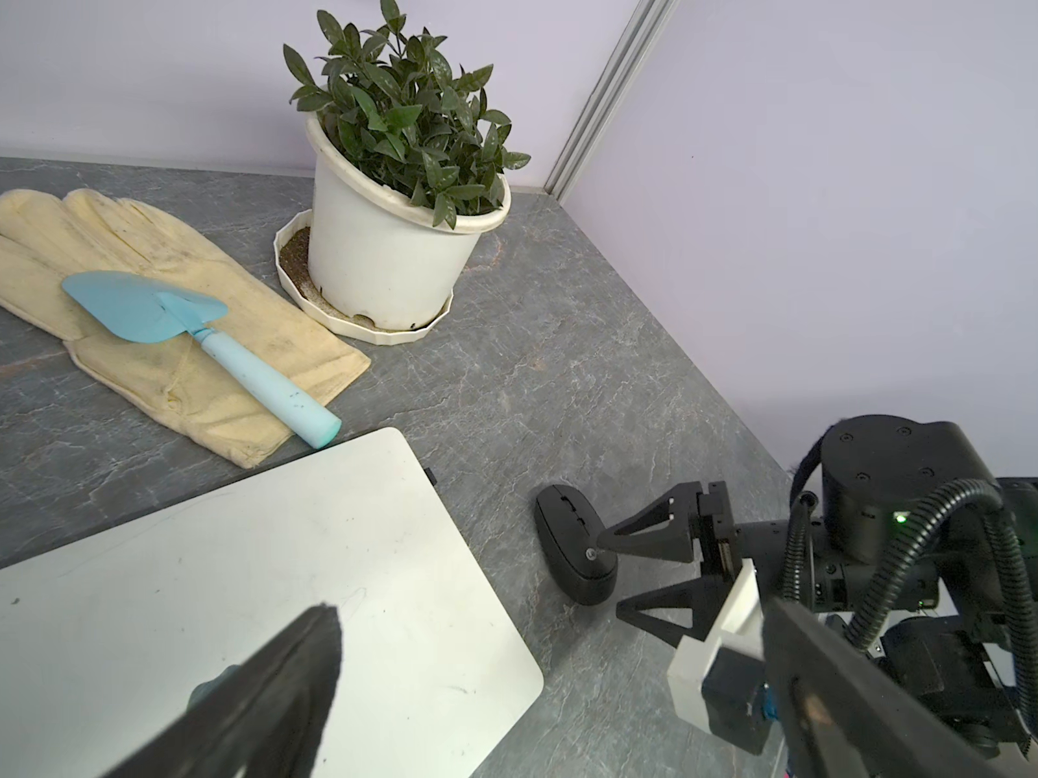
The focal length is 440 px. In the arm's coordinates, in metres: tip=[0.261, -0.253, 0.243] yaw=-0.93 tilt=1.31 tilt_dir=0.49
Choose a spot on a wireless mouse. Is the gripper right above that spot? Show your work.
Wireless mouse: pixel (573, 545)
Going straight down, the gripper lands at: (346, 765)
Offset right in the image ≈ 0.134 m
Offset up in the image ≈ 0.135 m
Image right, in the arm's axes = (cos(yaw), sin(yaw)) = (cos(-0.93), sin(-0.93)) = (0.598, -0.802)
Image up, in the arm's axes = (-sin(yaw), cos(yaw)) = (0.802, 0.598)
Move = offset right × image right + offset up × image up = 0.134 × (0.598, -0.802) + 0.135 × (0.802, 0.598) = (0.188, -0.027) m
Goal = tip + move = (0.261, -0.253) + (0.188, -0.027) = (0.449, -0.280) m
Distance to move = √(0.188² + (-0.027)²) = 0.190 m
Lined up (within 0.02 m)? 0.190 ≥ 0.02, so no
